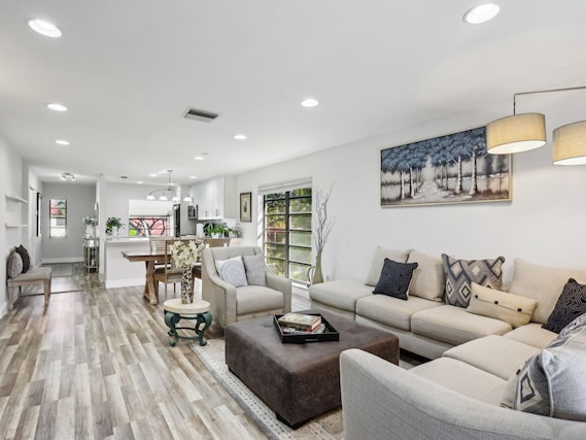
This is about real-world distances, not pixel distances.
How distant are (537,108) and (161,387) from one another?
3908 mm

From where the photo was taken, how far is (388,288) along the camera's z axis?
3.44 metres

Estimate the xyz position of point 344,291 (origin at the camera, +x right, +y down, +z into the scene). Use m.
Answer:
(0.60, 0.83, 3.76)

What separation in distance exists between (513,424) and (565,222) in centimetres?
251

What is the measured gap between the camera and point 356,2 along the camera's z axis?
1.69 metres

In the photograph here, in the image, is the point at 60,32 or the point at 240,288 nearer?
the point at 60,32

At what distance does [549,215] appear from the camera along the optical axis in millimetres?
2795

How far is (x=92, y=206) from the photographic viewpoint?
1048cm

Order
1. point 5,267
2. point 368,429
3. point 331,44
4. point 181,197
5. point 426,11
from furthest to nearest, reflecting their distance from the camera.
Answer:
1. point 181,197
2. point 5,267
3. point 331,44
4. point 426,11
5. point 368,429

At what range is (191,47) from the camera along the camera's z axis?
2130mm

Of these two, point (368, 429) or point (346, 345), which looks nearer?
point (368, 429)

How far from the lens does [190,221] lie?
9.83m

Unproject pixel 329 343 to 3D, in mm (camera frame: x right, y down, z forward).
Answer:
(264, 908, 2381)

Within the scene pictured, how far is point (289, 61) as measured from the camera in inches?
91.0

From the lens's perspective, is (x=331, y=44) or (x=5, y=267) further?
(x=5, y=267)

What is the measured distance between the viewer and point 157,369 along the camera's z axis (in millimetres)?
2843

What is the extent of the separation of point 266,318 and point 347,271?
2.02m

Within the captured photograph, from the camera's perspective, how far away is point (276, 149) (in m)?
5.08

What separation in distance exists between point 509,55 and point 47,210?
1191 cm

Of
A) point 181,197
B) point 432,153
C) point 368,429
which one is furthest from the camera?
point 181,197

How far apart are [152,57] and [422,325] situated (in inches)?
117

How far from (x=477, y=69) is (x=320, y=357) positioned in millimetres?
2386

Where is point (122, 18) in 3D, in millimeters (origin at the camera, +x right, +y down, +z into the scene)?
(-958, -1131, 1815)
